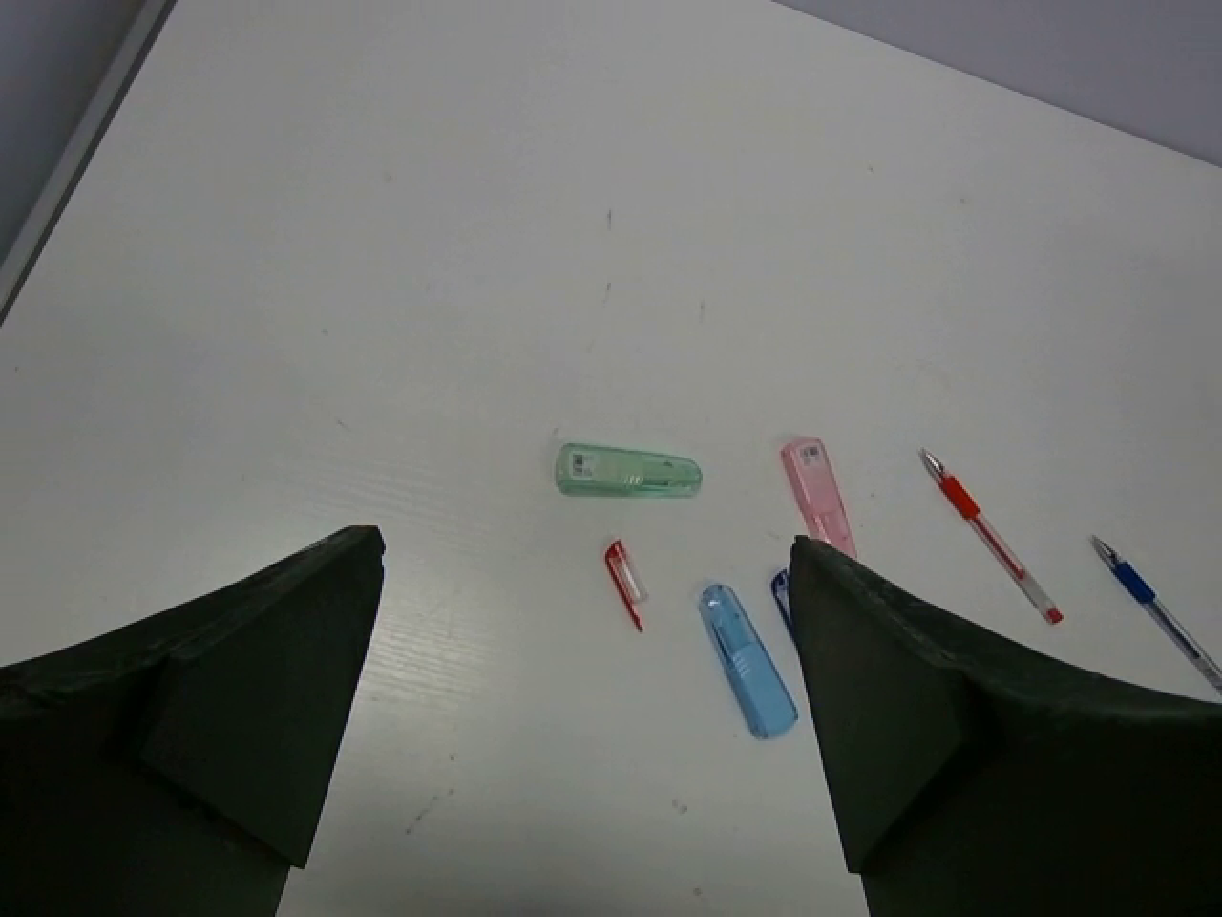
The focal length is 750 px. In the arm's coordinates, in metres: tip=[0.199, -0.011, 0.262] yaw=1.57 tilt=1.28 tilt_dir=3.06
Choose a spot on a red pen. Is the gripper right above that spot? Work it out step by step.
Red pen: at (948, 482)
Spot straight below the gripper: (467, 679)
Error right in the picture: about 0.297 m
Error up in the picture: about 0.131 m
Picture right, in the arm's axes = (cos(yaw), sin(yaw)) = (cos(1.57), sin(1.57)) = (0.001, 1.000)
Picture up, in the arm's axes = (-sin(yaw), cos(yaw)) = (-1.000, 0.001)
Move = error right * picture right + error up * picture up = 0.297 * (0.001, 1.000) + 0.131 * (-1.000, 0.001) = (-0.131, 0.297) m
Goal = tip + move = (0.199, -0.011) + (-0.131, 0.297) = (0.068, 0.286) m
Length of the move = sqrt((-0.131)^2 + 0.297^2) = 0.325 m
Lined up (within 0.02 m)? 0.325 >= 0.02, so no
